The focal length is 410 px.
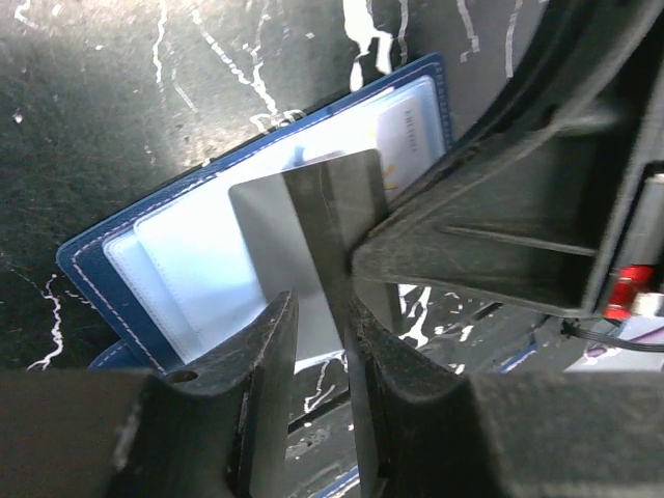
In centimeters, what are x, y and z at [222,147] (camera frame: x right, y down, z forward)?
(-3.5, -3.5, 13.7)

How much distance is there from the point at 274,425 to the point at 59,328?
3.44 inches

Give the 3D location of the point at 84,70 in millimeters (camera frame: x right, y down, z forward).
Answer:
(-65, -50, 110)

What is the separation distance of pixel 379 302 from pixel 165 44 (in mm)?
129

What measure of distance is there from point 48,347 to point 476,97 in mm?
203

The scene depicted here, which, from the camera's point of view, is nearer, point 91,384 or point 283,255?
point 91,384

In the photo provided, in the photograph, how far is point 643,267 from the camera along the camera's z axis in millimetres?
122

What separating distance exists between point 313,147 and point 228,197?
0.036 meters

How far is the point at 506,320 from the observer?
29.5 centimetres

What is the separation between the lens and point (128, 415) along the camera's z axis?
3.2 centimetres

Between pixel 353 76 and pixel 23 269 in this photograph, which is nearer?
pixel 23 269

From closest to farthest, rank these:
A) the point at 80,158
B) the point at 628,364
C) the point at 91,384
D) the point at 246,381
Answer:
the point at 91,384
the point at 246,381
the point at 80,158
the point at 628,364

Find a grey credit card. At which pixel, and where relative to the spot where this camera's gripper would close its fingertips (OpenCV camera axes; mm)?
[301, 218], offset (-7, -31, 1)

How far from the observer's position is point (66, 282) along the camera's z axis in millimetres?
127

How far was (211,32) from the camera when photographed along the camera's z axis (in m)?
0.123

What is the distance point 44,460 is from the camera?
0.097 ft

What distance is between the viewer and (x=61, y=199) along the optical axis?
4.64 inches

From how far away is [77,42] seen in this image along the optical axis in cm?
10.6
